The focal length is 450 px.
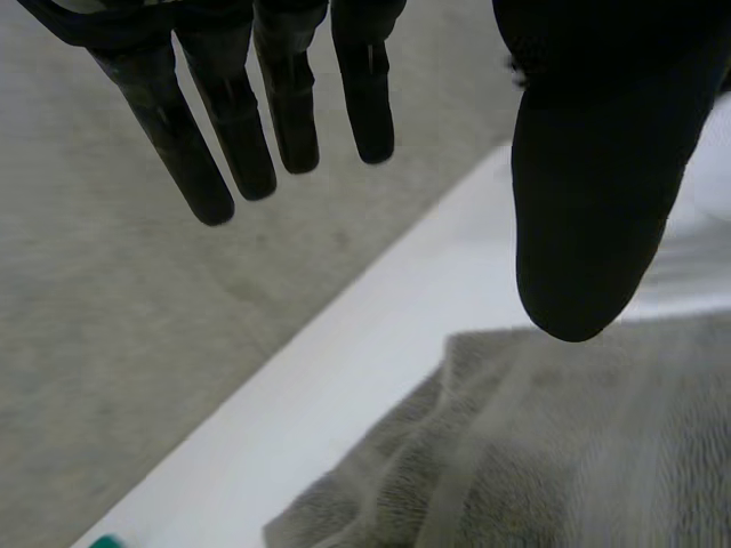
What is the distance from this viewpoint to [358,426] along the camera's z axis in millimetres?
395

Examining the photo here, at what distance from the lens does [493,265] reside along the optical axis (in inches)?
19.61

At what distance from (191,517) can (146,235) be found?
1.176 feet

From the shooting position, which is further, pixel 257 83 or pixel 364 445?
pixel 257 83

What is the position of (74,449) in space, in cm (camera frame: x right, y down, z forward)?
(-36.2, 21.3, 55.0)

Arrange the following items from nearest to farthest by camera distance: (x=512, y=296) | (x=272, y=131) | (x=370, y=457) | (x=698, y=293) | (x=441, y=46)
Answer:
(x=698, y=293)
(x=370, y=457)
(x=512, y=296)
(x=272, y=131)
(x=441, y=46)

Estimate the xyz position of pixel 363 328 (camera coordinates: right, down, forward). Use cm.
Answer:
(-0.4, 6.4, 56.6)

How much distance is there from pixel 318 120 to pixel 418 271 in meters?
0.317

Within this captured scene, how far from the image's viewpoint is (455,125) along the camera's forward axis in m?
0.900

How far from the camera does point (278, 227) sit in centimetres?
69.8

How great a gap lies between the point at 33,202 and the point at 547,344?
1.941 ft

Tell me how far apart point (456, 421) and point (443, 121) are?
70.3 centimetres

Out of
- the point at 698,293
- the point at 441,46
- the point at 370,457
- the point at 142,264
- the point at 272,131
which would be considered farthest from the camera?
the point at 441,46

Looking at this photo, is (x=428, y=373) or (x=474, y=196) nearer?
(x=428, y=373)

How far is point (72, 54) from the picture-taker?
0.563 meters

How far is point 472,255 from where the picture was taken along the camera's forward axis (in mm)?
558

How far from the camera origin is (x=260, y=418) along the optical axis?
0.528 meters

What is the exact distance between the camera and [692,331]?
273 mm

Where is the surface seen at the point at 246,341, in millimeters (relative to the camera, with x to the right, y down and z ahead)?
(-179, 95, 667)

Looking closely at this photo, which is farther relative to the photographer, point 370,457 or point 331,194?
point 331,194

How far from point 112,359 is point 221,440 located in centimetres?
18.0

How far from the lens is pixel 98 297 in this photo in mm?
569

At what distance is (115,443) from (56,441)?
0.065 metres
